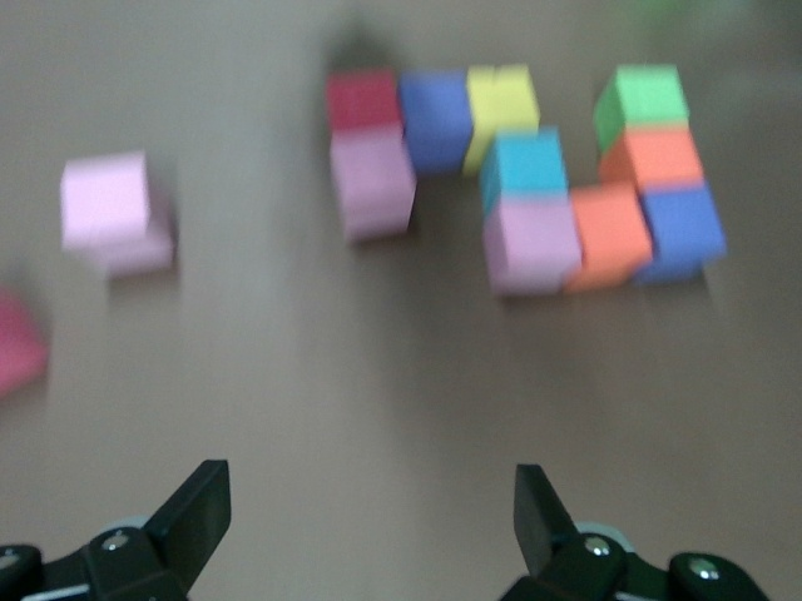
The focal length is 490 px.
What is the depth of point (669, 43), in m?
0.553
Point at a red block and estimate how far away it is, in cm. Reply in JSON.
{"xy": [360, 97], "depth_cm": 42.3}
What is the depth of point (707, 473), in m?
0.418
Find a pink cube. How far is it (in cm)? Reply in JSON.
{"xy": [115, 222], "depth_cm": 36.6}
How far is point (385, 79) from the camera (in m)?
0.431
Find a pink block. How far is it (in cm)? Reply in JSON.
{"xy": [533, 251], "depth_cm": 39.9}
